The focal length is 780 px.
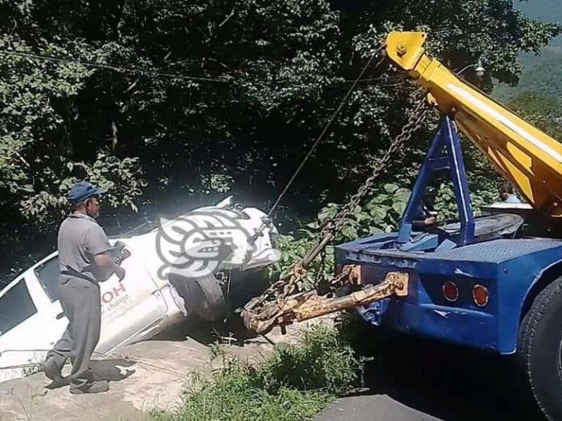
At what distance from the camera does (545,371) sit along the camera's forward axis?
4562 millimetres

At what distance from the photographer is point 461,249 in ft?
16.6

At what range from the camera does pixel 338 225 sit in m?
5.82

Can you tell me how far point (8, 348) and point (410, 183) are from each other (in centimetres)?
752

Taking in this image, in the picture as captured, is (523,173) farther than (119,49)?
No

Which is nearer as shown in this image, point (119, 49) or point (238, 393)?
point (238, 393)

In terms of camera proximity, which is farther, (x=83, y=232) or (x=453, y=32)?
(x=453, y=32)

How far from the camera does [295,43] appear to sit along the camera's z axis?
1573 centimetres

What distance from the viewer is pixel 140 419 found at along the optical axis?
4989mm

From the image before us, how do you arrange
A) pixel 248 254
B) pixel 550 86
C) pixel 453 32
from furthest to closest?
pixel 550 86 → pixel 453 32 → pixel 248 254

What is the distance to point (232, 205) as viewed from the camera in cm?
937

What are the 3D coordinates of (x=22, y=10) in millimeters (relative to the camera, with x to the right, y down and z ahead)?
(-4133, -3205, 12486)

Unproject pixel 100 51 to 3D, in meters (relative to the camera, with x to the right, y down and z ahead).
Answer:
(-3.11, -2.75, 13.48)

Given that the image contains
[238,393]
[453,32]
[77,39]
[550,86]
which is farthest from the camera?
[550,86]

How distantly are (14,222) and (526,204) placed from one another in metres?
9.77

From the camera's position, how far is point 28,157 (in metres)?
12.5

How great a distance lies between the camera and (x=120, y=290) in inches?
300

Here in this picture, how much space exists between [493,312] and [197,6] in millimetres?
11768

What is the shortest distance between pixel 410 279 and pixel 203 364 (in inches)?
89.7

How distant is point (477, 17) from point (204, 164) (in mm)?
6891

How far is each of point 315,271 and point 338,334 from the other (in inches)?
72.8

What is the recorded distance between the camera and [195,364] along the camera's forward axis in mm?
6649

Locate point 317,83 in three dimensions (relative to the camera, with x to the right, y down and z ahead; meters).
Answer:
(0.73, -2.56, 15.63)
